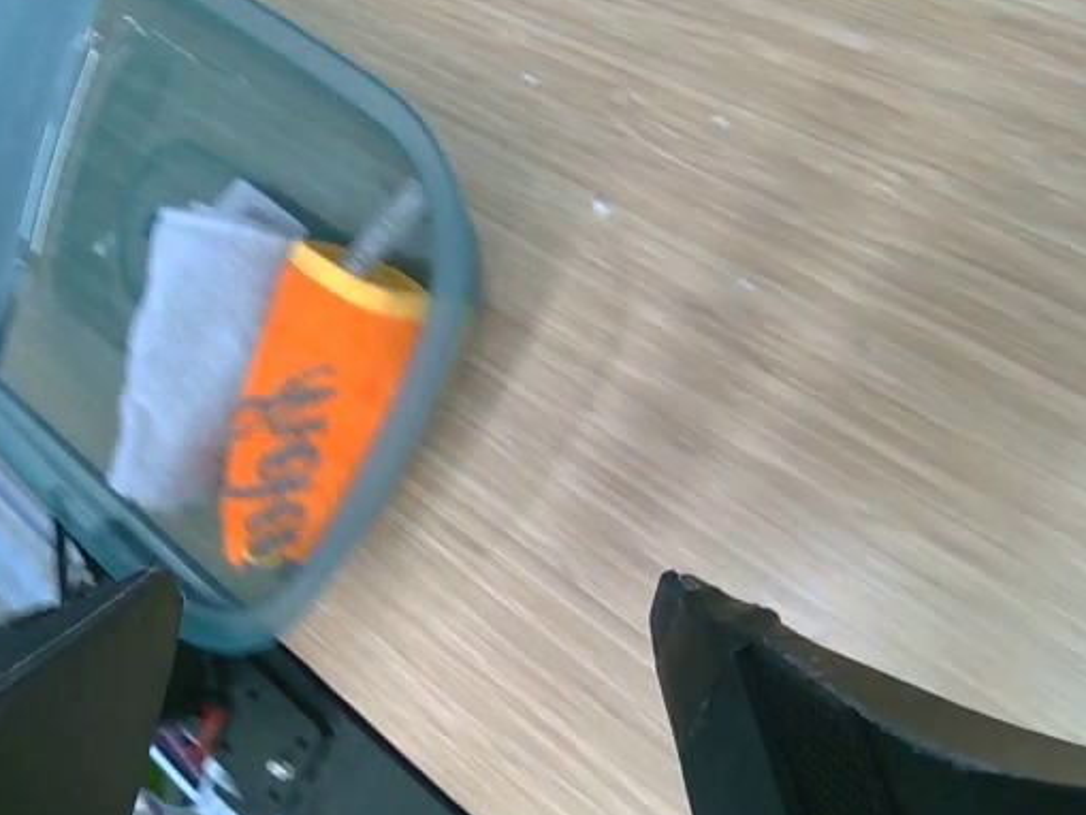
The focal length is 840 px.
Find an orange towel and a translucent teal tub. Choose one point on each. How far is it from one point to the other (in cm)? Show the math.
Orange towel: pixel (333, 353), depth ~ 33.2 cm
Translucent teal tub: pixel (60, 112), depth ~ 49.5 cm
Difference in the image plane ~ 25.1 cm
Depth difference = 49.5 - 33.2 = 16.3 cm
Total distance = sqrt(difference in the image plane**2 + depth difference**2) = sqrt(25.1**2 + 16.3**2) = 29.9 cm
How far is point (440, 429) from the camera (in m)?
0.38
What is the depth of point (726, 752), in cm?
11.6
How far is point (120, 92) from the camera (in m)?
0.47
